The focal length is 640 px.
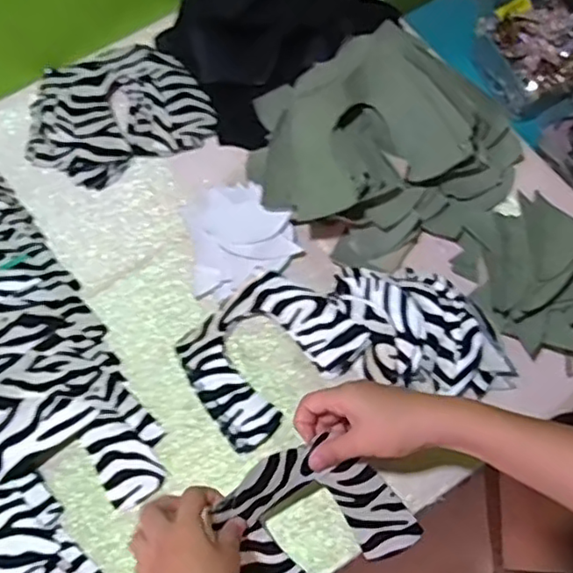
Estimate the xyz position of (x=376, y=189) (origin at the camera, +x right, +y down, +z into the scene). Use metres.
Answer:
(0.088, -0.092, 0.627)

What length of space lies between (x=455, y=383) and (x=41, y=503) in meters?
0.37

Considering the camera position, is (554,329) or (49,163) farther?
(49,163)

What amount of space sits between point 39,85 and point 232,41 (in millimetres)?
220

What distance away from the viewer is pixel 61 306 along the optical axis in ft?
2.03

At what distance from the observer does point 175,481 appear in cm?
54.6

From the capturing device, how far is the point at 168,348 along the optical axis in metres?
0.59

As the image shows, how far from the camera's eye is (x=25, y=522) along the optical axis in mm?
519

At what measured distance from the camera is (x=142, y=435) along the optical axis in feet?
1.84

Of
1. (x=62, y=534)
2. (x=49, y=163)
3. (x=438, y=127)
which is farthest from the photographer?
(x=49, y=163)

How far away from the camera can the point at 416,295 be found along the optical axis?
588 millimetres

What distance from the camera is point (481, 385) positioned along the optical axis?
0.56 meters

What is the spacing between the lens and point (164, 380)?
0.58m

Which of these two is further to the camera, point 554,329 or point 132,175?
point 132,175

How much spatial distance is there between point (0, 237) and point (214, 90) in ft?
0.90

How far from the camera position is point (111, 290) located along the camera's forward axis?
63.0 cm

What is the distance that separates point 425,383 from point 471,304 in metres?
0.09

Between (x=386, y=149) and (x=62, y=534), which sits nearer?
(x=62, y=534)

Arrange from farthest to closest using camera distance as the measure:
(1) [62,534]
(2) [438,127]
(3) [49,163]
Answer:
(3) [49,163] > (2) [438,127] > (1) [62,534]

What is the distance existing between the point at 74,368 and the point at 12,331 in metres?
0.07

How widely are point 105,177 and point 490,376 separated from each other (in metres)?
0.43

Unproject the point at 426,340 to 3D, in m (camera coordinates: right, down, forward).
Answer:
(0.126, 0.050, 0.572)

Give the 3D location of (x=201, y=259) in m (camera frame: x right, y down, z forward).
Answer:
(-0.083, -0.025, 0.634)
